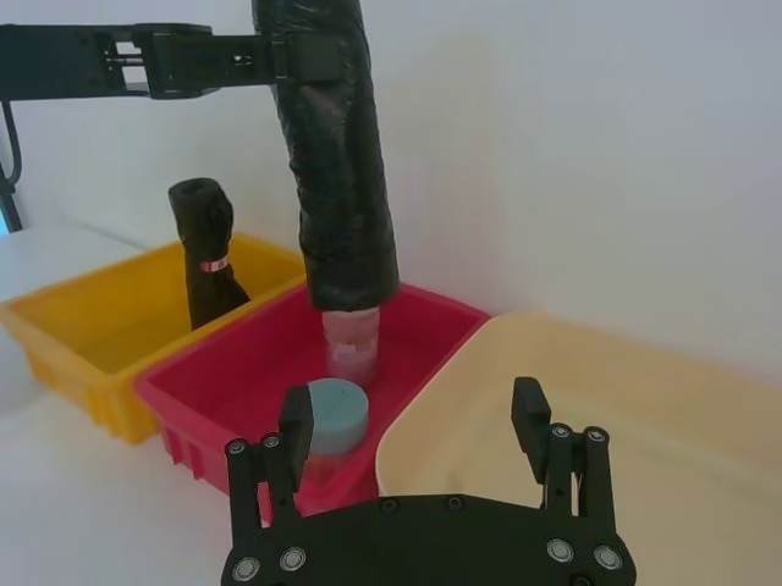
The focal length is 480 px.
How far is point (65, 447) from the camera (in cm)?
36.9
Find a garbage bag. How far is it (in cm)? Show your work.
Position in the image: (330, 116)
Endpoints: (290, 158), (379, 140)
Apparent size = sqrt((379 - 290)**2 + (158 - 140)**2) = 91 px
True size ~ 4.3 cm
Distance from the camera = focal length * true size / apparent size = 480 * 4.3 / 91 = 22.7 cm
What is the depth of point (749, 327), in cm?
34.8
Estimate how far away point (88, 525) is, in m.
0.319
